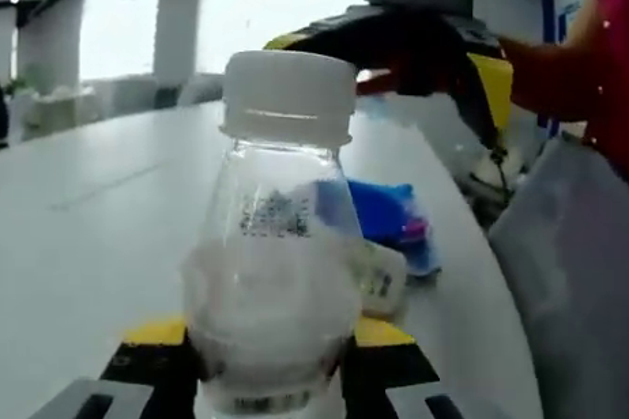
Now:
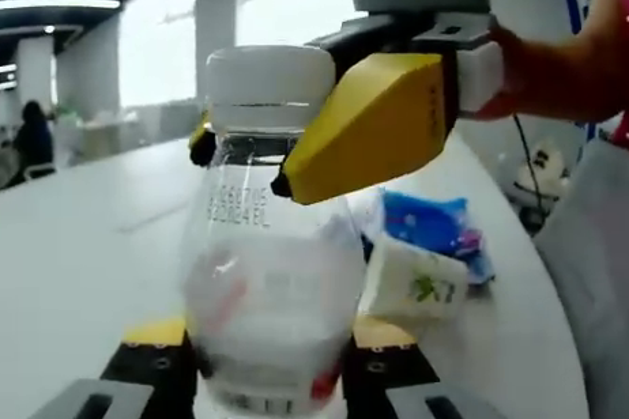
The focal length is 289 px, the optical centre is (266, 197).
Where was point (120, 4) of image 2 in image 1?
out of view
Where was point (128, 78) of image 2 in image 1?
[88, 52]
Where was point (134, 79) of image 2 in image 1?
[93, 53]
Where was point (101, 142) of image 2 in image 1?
[56, 116]
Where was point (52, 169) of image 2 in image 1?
[5, 144]
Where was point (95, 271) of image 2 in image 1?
[28, 249]
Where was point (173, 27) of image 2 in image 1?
[137, 3]
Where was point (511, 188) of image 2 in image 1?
[466, 179]
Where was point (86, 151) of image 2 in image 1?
[41, 125]
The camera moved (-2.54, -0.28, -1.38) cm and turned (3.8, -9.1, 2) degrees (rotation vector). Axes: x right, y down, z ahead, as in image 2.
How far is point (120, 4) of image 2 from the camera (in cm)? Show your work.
In image 1: out of view, so can't triangulate
Estimated depth ≈ 335.0 cm
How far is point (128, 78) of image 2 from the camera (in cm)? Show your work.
In image 1: (88, 52)
Lens distortion: too large to triangulate
Estimated depth ≈ 374.0 cm
